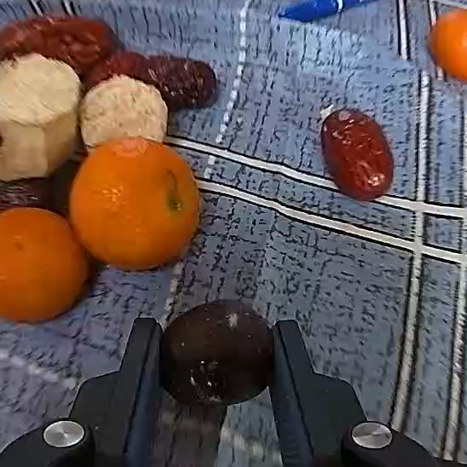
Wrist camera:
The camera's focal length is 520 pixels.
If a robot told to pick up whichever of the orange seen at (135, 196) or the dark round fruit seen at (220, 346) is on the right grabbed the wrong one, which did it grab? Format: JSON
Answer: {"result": "the orange"}
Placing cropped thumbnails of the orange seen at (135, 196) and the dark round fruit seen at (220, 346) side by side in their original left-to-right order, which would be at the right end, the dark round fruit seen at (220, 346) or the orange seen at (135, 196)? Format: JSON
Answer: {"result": "the dark round fruit"}
